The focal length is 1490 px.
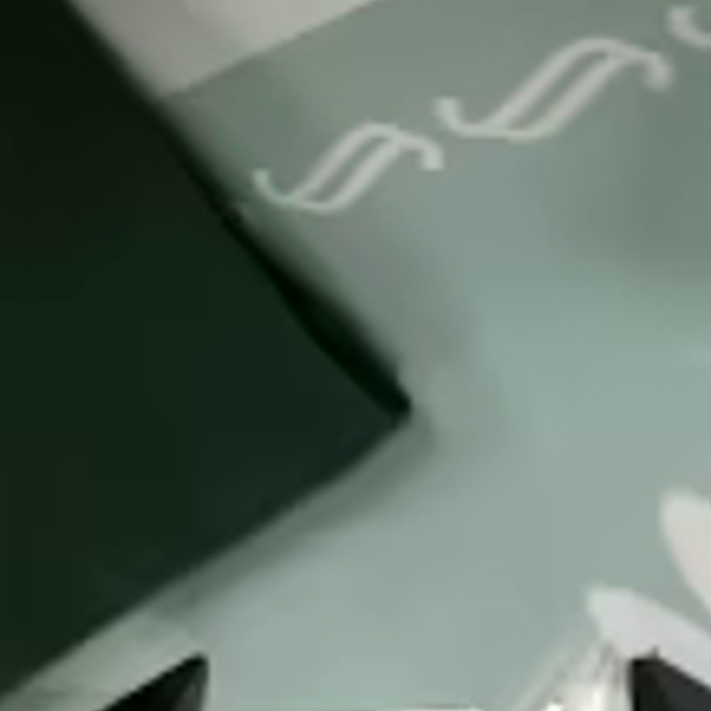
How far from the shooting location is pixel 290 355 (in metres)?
0.231

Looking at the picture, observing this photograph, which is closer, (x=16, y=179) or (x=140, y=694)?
(x=140, y=694)

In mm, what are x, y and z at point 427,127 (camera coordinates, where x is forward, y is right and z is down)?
(202, 10, -31)

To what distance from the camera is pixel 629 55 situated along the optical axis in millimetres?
182

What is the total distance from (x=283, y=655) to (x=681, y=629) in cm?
8.1

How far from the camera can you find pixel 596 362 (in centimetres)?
20.3

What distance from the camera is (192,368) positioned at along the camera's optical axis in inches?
9.56

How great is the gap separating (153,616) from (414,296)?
10.1 cm

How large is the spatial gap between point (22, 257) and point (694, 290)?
11.8 centimetres

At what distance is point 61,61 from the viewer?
0.231m

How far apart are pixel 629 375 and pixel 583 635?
1.86 inches

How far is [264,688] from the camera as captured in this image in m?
0.273

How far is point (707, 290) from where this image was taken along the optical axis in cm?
18.9

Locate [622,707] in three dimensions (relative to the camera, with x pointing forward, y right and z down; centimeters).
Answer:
(22.5, 4.1, 5.4)

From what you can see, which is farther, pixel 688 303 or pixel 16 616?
pixel 16 616

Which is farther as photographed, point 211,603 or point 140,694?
point 211,603

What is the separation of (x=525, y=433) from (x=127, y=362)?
2.88 inches

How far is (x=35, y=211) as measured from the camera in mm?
247

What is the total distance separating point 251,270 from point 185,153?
2.0 cm

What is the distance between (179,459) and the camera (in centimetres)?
25.5

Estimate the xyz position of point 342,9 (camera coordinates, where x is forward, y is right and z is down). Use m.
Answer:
(0.202, -0.002, -0.046)
